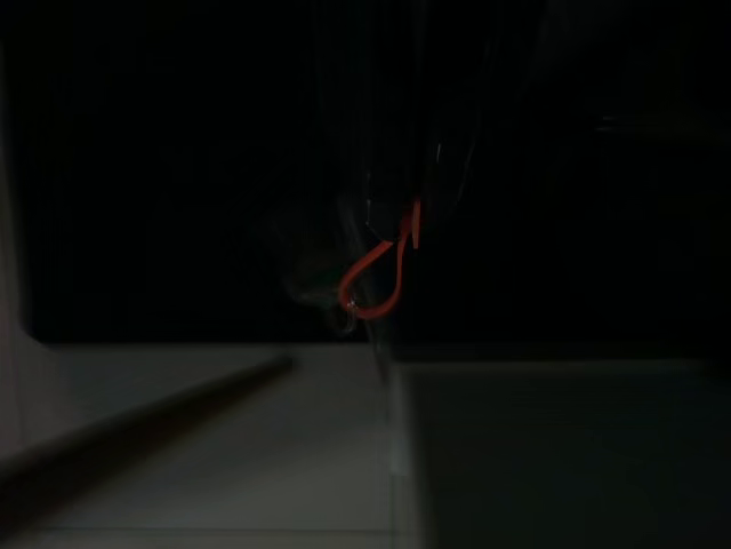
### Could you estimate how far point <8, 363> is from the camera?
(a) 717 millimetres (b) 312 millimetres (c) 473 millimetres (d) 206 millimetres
(a) 717 millimetres

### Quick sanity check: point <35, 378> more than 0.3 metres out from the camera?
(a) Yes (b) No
(a) Yes

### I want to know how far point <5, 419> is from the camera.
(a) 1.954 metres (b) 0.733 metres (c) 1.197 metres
(b) 0.733 metres

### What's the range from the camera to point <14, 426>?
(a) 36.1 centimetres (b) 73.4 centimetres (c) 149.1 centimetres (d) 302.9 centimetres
(b) 73.4 centimetres

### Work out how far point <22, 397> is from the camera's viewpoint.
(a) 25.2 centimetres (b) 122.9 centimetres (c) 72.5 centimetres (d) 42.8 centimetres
(c) 72.5 centimetres

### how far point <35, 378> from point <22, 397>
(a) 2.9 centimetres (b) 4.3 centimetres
(b) 4.3 centimetres

